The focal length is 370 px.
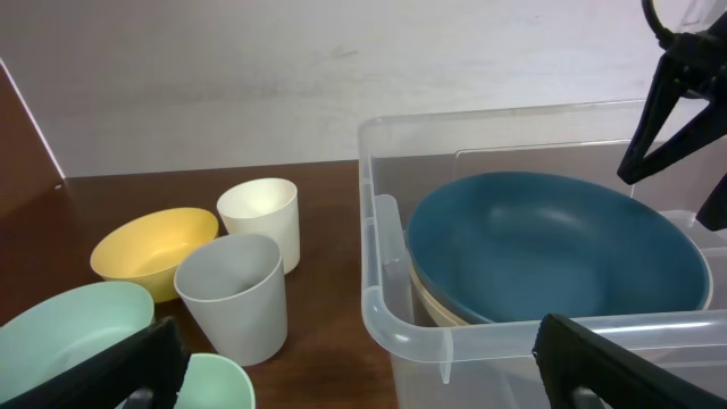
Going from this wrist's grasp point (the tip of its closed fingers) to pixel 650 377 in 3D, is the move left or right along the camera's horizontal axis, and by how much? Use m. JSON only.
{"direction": "right", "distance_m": 0.049}

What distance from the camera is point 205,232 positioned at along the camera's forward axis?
416 mm

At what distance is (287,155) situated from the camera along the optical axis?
2.081 feet

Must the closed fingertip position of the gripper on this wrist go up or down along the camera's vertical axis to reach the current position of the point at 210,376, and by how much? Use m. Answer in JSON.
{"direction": "down", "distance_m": 0.061}

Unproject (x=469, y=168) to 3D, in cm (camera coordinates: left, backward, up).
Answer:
(-10.7, -37.8, 3.8)

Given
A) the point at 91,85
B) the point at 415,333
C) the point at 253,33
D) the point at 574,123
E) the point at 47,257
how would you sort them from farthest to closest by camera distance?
1. the point at 91,85
2. the point at 253,33
3. the point at 47,257
4. the point at 574,123
5. the point at 415,333

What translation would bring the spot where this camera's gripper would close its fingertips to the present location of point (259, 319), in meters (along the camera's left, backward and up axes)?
(0.075, -0.168, -0.048)

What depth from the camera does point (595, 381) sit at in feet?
0.238

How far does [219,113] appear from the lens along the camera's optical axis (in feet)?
1.979

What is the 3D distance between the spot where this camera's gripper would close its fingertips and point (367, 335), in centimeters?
22.5

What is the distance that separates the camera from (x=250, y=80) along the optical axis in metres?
0.575

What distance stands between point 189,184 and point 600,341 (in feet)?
2.059

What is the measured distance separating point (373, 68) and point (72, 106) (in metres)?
0.510

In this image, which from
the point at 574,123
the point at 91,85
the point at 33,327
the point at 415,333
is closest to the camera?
the point at 415,333

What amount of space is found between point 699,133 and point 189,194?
58.9 cm

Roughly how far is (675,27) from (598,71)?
110 mm

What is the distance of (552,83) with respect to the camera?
567 mm

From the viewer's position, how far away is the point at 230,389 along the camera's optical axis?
0.201 m

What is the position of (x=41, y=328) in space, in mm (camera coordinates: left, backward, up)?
(262, -296, -100)

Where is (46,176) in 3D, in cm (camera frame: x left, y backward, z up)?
(56.3, -64.3, 5.1)

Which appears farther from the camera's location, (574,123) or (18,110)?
(18,110)

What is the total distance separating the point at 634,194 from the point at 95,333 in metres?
0.557

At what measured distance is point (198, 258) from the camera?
10.99 inches

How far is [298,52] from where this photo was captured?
0.552 m

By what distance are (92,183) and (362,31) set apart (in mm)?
533

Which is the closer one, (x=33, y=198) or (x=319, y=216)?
(x=319, y=216)

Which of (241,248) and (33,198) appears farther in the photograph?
(33,198)
